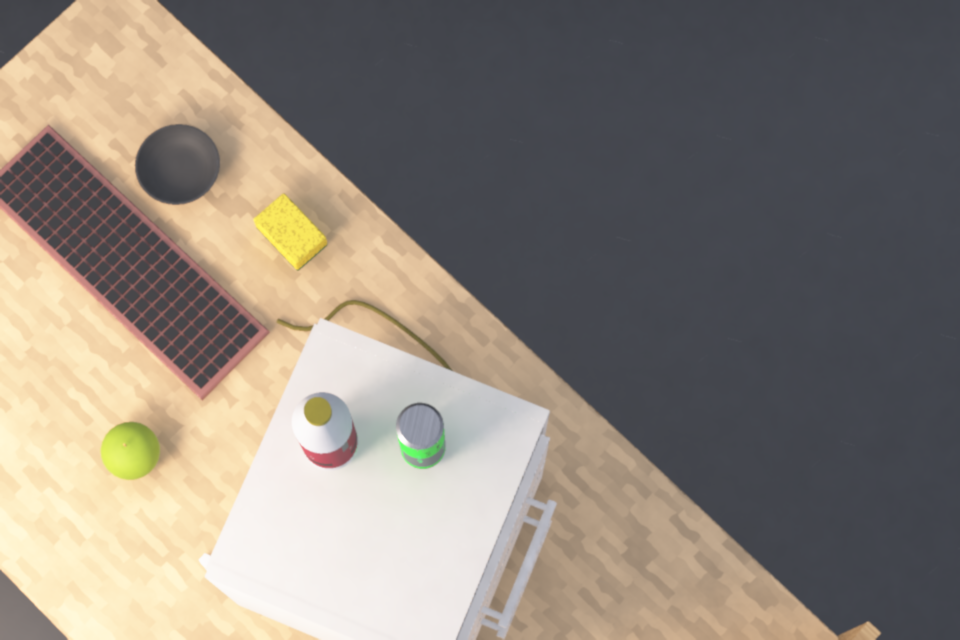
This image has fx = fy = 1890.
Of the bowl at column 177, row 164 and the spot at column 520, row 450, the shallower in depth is the spot at column 520, row 450.
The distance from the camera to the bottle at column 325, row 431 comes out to 2.06 meters.
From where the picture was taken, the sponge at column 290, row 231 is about 2.58 meters away.
